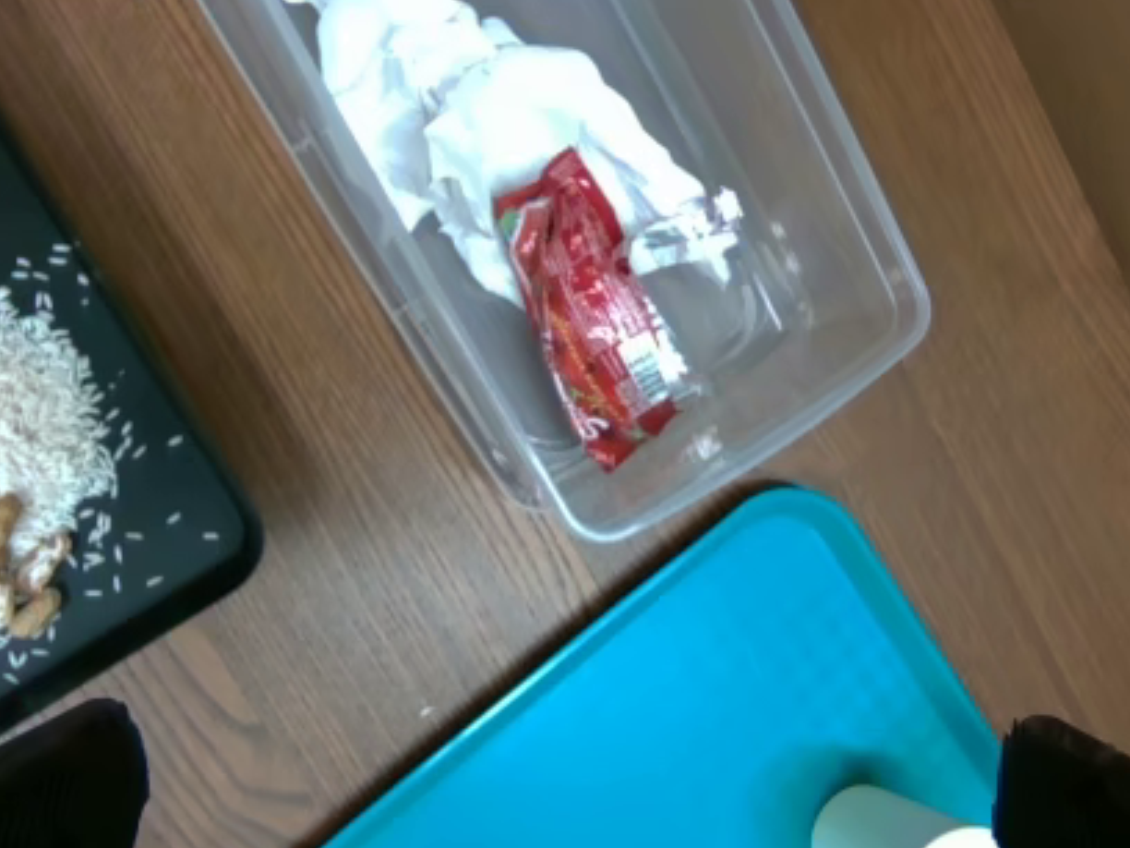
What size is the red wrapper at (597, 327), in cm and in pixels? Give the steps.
Physical span ≈ 12.3 cm
Endpoints: (532, 184), (647, 436)
Span in pixels = √((647 − 532)² + (436 − 184)²) = 277 px
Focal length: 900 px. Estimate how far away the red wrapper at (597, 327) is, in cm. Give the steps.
Distance from the camera = focal length × physical span ÷ span in pixels = 900 × 12.3 ÷ 277 = 40.0 cm
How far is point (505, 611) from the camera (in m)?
0.428
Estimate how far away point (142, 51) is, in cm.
38.5
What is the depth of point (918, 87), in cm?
50.2
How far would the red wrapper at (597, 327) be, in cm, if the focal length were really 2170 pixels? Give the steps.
Distance from the camera = focal length × physical span ÷ span in pixels = 2170 × 12.3 ÷ 277 = 96.4 cm
